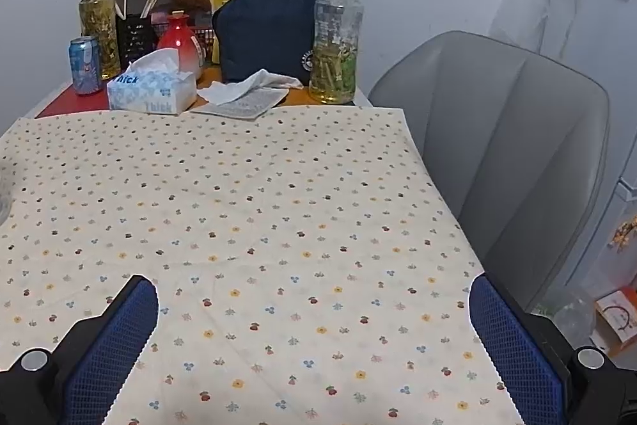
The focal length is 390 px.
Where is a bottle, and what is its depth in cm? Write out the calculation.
Position in the image: (338, 10)
Edges: (315, 36), (358, 39)
Size in the image = sqrt((358 - 315)^2 + (39 - 36)^2) = 43 px
Physical size ≈ 7.5 cm
Depth = focal length * physical size / size in the image = 390 * 7.5 / 43 = 68.0 cm
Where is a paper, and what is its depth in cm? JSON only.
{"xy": [259, 100], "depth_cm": 69.2}
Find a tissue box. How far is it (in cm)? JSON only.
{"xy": [153, 86], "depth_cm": 59.4}
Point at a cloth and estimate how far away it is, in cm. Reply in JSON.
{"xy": [313, 403], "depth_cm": 23.6}
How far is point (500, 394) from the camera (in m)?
0.237
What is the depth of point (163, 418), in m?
0.212
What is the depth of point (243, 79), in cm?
74.5
